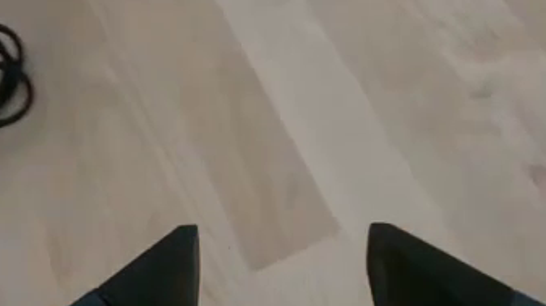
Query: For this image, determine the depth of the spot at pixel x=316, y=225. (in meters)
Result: 0.257
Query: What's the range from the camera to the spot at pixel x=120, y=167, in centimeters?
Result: 27.4
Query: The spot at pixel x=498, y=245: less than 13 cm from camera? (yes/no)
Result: No.
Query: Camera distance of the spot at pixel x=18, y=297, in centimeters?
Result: 25.3
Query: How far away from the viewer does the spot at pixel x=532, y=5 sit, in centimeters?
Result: 29.1
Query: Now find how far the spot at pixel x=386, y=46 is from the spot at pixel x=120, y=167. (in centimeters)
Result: 15.7
